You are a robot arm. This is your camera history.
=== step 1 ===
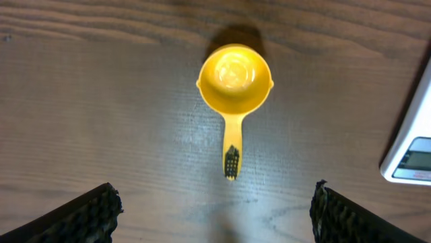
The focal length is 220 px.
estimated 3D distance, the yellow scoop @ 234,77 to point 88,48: 15.0 centimeters
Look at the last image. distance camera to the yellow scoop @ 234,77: 21.9 centimeters
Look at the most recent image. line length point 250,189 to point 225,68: 15.3 centimeters
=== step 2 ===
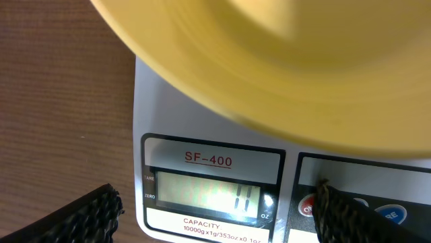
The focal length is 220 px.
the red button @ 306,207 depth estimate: 9.9 centimeters
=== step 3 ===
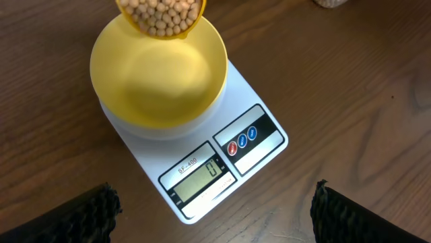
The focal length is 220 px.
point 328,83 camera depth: 29.4 centimeters
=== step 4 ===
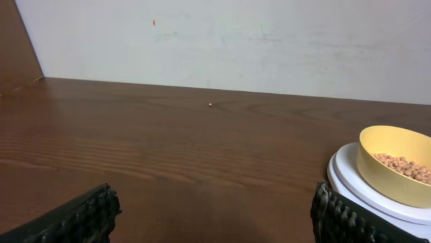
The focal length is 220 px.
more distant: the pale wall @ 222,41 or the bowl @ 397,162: the pale wall
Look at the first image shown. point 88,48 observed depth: 21.8 centimeters
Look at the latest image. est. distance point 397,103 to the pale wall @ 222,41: 50.8 centimeters
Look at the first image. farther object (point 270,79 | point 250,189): point 250,189
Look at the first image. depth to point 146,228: 30.5 centimeters
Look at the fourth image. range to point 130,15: 53.2 centimeters
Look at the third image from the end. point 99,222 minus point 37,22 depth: -5.2 centimeters
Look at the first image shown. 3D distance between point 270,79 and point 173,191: 18.5 centimeters
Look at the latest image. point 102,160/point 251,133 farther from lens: point 251,133
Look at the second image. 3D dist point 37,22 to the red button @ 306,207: 18.7 centimeters
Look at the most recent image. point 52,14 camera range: 54.8 centimeters
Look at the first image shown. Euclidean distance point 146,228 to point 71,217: 26.8 centimeters
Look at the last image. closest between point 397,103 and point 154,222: point 154,222
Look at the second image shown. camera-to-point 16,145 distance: 14.9 centimeters
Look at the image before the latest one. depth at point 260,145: 25.0 centimeters
